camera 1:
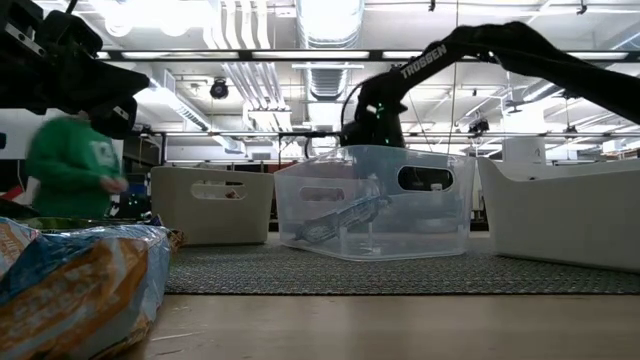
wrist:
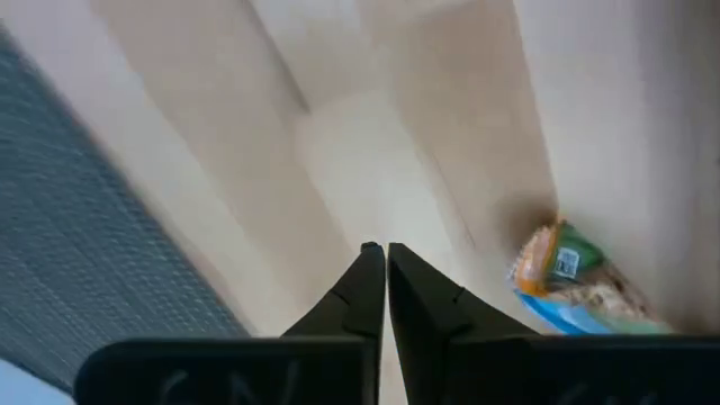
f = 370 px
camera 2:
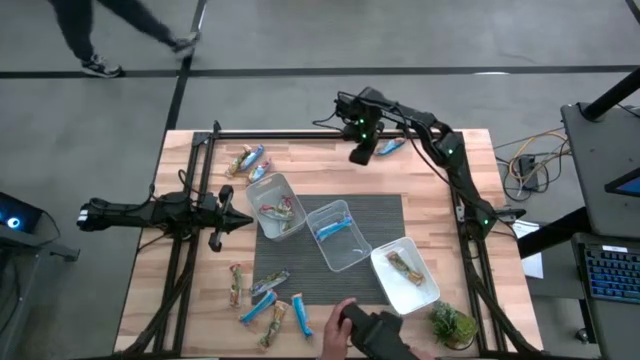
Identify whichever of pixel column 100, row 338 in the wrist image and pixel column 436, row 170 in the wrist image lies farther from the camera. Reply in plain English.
That's pixel column 100, row 338 in the wrist image.
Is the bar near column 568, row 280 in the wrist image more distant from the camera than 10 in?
no
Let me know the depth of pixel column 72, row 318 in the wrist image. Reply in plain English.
9.1 in.
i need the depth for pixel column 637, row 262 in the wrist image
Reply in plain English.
The camera is 5.8 in from pixel column 637, row 262 in the wrist image.
